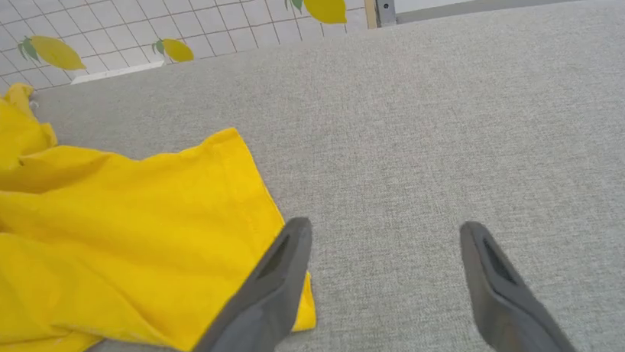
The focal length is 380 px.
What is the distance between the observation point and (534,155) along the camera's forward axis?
18.9 cm

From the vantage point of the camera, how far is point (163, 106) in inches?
12.16

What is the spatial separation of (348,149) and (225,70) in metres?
0.168

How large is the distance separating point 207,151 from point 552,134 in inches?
7.85

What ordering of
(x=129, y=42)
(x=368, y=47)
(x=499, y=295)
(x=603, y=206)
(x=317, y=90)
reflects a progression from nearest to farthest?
(x=499, y=295)
(x=603, y=206)
(x=317, y=90)
(x=368, y=47)
(x=129, y=42)

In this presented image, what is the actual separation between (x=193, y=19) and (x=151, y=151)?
2.179ft

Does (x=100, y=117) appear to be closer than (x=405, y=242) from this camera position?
No

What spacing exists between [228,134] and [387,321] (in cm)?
14.7

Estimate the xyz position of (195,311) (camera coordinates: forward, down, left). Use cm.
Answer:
(16.3, 5.7, 4.8)

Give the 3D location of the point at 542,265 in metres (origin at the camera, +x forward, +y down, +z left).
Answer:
(0.146, 0.038, -0.098)

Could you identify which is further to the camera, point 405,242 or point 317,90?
point 317,90

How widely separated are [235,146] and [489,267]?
178 millimetres

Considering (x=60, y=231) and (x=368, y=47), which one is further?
(x=368, y=47)

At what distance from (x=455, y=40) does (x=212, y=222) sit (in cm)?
23.2

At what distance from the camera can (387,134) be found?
0.730 feet

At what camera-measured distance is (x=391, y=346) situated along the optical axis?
13.8 centimetres

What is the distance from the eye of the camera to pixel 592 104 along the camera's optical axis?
0.690 feet

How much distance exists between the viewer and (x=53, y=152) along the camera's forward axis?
0.238 m

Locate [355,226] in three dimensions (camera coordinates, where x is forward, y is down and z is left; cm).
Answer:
(17.9, 2.5, -2.1)

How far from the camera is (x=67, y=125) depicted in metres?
0.320

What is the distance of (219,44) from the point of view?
0.868m

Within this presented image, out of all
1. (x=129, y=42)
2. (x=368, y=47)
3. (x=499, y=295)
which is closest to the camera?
(x=499, y=295)

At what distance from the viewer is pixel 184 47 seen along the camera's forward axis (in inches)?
34.71
